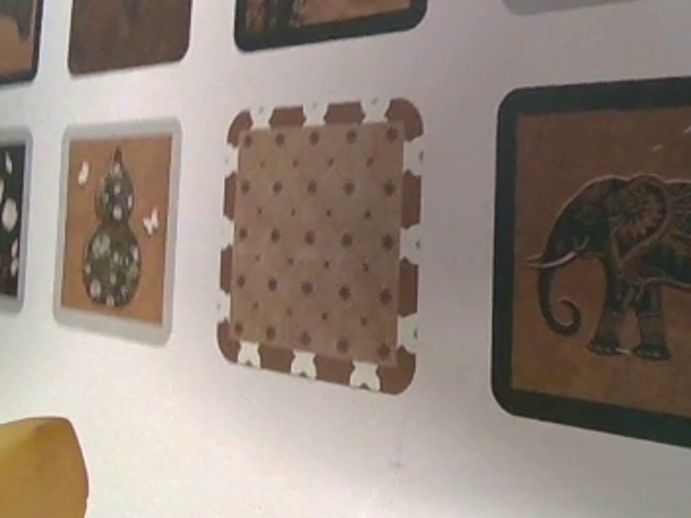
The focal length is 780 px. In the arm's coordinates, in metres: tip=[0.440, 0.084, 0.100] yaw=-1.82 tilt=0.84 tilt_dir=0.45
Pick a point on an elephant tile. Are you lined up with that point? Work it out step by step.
Elephant tile: at (672, 209)
Going straight down, the gripper lands at: (497, 446)
Error right in the image ≈ 0.025 m
Error up in the image ≈ 0.029 m
Image right, in the arm's axes = (cos(yaw), sin(yaw)) = (cos(-1.82), sin(-1.82)) = (-0.247, -0.969)
Image up, in the arm's axes = (-sin(yaw), cos(yaw)) = (0.969, -0.247)
Move = error right · image right + error up · image up = 0.025 · (-0.247, -0.969) + 0.029 · (0.969, -0.247) = (0.022, -0.031) m
New position = tip + move = (0.440, 0.084) + (0.022, -0.031) = (0.462, 0.053) m
Length of the move = √(0.022² + (-0.031)²) = 0.038 m
Lined up (within 0.02 m)? 0.038 ≥ 0.02, so no
